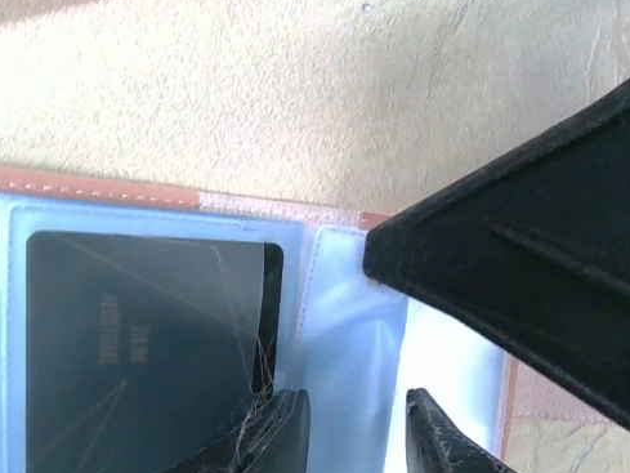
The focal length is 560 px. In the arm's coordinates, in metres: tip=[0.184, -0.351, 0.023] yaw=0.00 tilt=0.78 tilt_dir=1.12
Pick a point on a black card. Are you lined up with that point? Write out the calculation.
Black card: at (152, 309)
Going straight down, the gripper lands at: (344, 394)
Error right in the image ≈ -0.048 m
Error up in the image ≈ 0.026 m
Image right, in the arm's axes = (cos(yaw), sin(yaw)) = (cos(0.00), sin(0.00)) = (1.000, 0.000)
Image up, in the arm's axes = (-sin(yaw), cos(yaw)) = (0.000, 1.000)
Move = error right × image right + error up × image up = -0.048 × (1.000, 0.000) + 0.026 × (0.000, 1.000) = (-0.048, 0.026) m
New position = tip + move = (0.184, -0.351) + (-0.048, 0.026) = (0.136, -0.325) m
Distance to move = √((-0.048)² + 0.026²) = 0.055 m
Lined up (within 0.02 m)? 0.055 ≥ 0.02, so no
